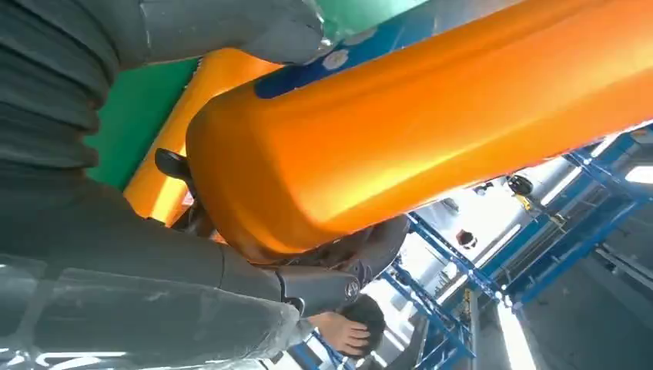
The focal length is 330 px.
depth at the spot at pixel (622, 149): 481.3 centimetres
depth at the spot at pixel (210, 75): 27.0 centimetres
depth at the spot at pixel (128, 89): 24.8 centimetres
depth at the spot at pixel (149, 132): 29.3 centimetres
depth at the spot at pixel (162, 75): 26.3 centimetres
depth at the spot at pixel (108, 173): 28.6 centimetres
